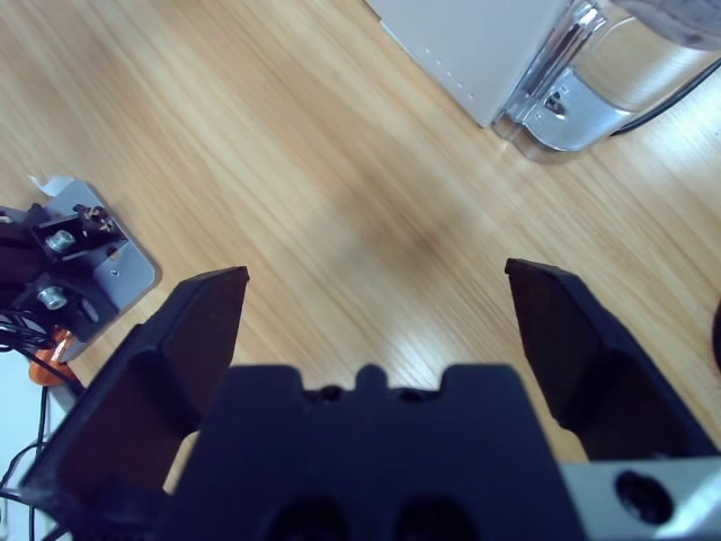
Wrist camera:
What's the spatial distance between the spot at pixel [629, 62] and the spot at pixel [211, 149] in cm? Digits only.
28.1

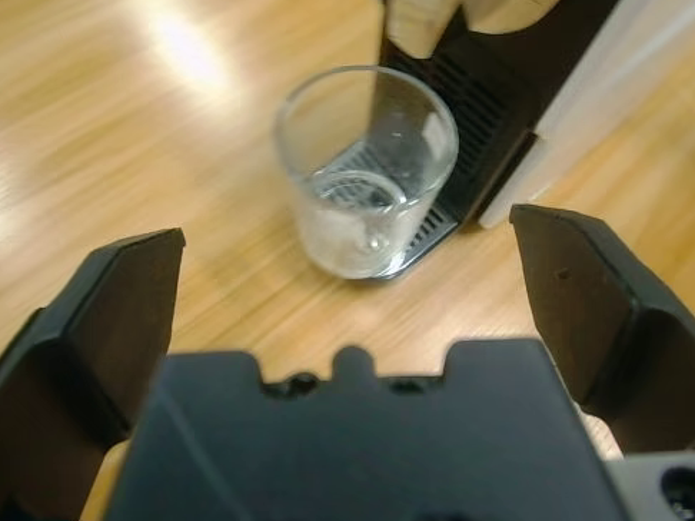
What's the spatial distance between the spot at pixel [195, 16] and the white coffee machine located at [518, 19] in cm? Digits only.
29.2

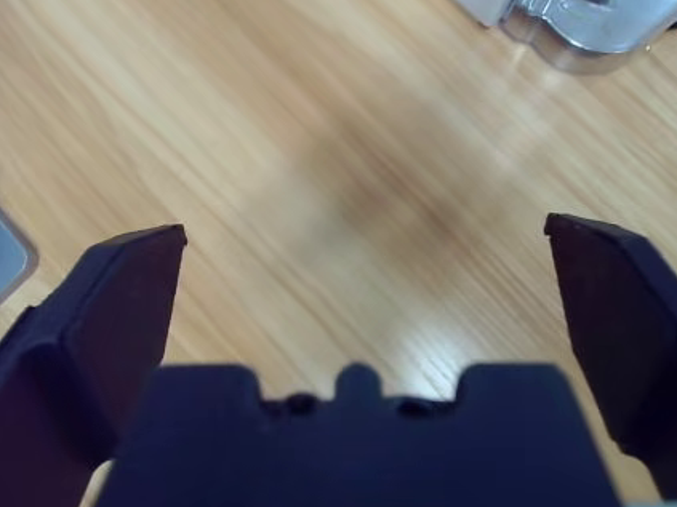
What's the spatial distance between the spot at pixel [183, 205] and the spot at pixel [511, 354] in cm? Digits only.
19.7

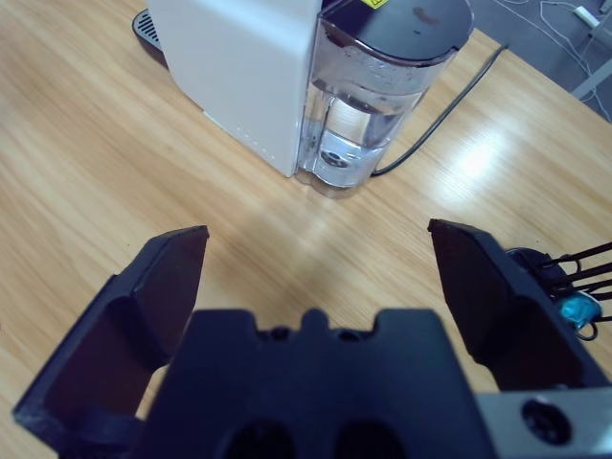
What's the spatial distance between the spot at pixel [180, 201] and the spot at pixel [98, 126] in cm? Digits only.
12.5

